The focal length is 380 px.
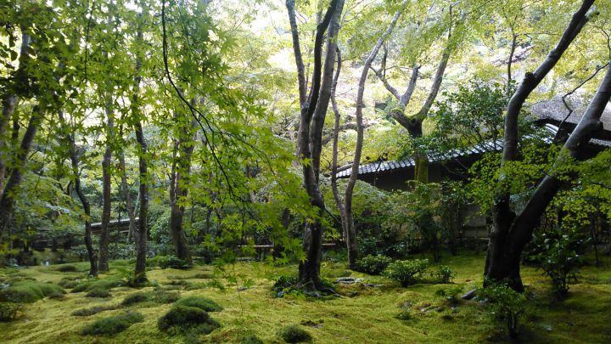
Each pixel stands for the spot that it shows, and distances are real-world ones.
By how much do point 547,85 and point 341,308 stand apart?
16.7 meters

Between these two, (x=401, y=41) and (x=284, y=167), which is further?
(x=401, y=41)

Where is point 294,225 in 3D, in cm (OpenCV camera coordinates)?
(-51, 238, 1700)

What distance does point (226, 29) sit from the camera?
13938 mm

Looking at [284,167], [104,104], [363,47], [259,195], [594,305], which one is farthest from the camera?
[259,195]

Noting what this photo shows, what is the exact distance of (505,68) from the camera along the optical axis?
1981 cm

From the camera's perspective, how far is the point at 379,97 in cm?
2020

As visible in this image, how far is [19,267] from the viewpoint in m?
15.9

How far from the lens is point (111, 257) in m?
19.1

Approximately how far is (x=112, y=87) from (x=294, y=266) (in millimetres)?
10807

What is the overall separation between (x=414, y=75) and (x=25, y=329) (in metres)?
14.0

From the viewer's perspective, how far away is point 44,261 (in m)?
18.6

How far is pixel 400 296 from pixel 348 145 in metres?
10.5

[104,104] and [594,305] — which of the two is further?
[594,305]

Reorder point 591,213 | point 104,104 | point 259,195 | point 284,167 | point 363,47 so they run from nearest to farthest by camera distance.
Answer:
point 284,167 < point 104,104 < point 363,47 < point 591,213 < point 259,195

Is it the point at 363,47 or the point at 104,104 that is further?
the point at 363,47

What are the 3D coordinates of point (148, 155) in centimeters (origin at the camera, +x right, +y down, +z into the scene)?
(-144, -16, 352)

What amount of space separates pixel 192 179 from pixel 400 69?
15.4 metres

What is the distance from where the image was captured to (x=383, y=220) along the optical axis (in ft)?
46.2

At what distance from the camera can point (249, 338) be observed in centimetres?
499

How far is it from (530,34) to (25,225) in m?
20.4

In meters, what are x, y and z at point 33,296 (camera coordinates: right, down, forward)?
(-5.61, 2.56, 7.88)

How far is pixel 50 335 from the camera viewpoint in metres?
5.20
